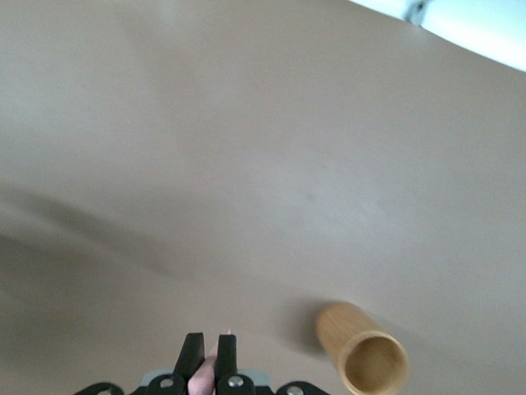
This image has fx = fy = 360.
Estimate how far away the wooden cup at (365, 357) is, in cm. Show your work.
True size: about 14.2 cm
Endpoints: (320, 312), (398, 390)
Size in pixels = sqrt((398 - 320)^2 + (390 - 312)^2) = 110 px
Distance = focal length * true size / size in pixels = 360 * 14.2 / 110 = 46.5 cm
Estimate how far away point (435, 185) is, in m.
0.51
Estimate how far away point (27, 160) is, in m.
0.52
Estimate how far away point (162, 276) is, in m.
0.53
